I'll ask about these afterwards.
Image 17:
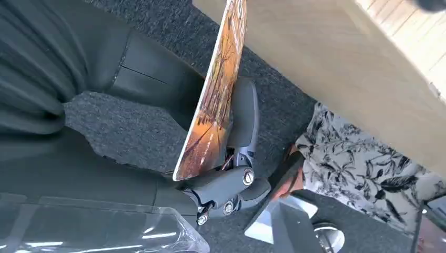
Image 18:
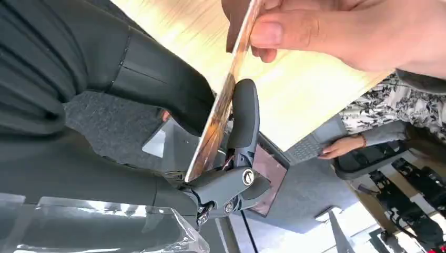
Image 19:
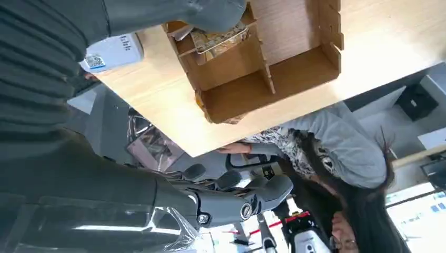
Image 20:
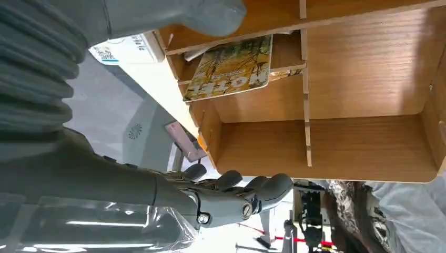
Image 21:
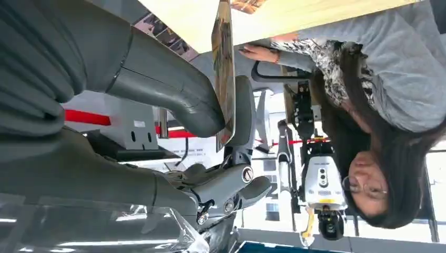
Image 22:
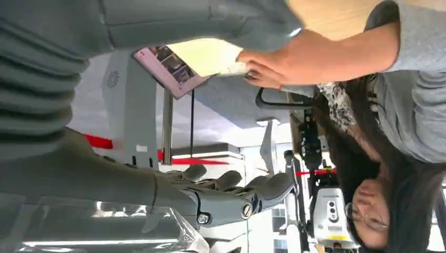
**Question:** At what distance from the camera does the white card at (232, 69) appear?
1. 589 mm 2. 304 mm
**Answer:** 1

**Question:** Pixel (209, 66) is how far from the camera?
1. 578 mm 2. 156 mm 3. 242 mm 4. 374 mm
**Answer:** 1

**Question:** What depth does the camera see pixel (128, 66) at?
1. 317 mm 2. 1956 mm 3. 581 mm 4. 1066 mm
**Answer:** 4

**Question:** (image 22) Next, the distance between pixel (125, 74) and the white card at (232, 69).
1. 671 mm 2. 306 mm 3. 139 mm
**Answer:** 1

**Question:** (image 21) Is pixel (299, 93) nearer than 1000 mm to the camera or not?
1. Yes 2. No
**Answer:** 2

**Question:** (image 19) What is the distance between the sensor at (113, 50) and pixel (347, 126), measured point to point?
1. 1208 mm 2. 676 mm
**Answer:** 2

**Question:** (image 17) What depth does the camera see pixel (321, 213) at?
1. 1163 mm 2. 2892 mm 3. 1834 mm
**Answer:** 1

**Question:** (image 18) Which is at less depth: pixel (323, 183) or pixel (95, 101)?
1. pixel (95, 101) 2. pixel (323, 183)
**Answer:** 1

